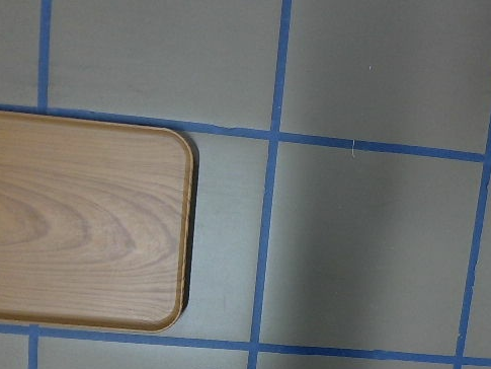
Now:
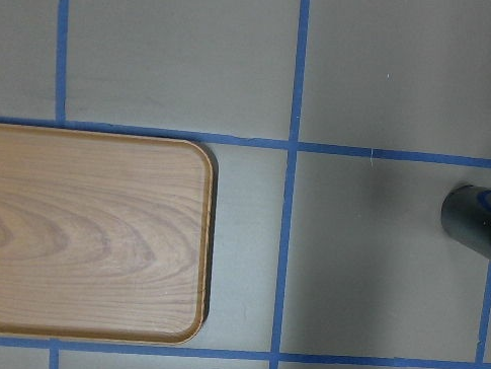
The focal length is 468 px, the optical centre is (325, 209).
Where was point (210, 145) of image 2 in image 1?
[191, 134]
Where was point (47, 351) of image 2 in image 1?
[26, 337]
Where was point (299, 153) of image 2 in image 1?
[280, 143]
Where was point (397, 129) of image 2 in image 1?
[379, 121]
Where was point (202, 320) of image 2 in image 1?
[181, 309]
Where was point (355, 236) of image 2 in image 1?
[336, 227]
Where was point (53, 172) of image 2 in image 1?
[34, 159]
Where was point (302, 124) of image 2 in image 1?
[283, 114]
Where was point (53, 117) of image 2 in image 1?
[35, 103]
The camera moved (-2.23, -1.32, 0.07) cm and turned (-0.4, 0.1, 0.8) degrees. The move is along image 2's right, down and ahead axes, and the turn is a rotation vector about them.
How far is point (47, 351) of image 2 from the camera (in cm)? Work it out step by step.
In image 1: (26, 337)
Lens distortion: small
Without the rotation = (26, 337) rotated by (0.4, -0.1, -0.8) degrees = (27, 338)
Parallax in x = 27 - 47 = -20 px
Pixels from centre = 27 - 325 = -298 px
Depth = (focal length * move right - pixels from centre * move ahead) / parallax = (468 * (-2.23) - (-298) * 0.07) / (-20) = (-1043.64 - (-20.86)) / (-20) = -1022.78 / (-20) = 51.1 cm
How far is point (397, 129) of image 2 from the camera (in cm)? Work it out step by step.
In image 1: (379, 121)
Lens distortion: small
Without the rotation = (379, 121) rotated by (0.4, -0.1, -0.8) degrees = (377, 117)
Parallax in x = 377 - 397 = -20 px
Pixels from centre = 377 - 325 = 52 px
Depth = (focal length * move right - pixels from centre * move ahead) / parallax = (468 * (-2.23) - 52 * 0.07) / (-20) = (-1043.64 - 3.64) / (-20) = -1047.28 / (-20) = 52.4 cm
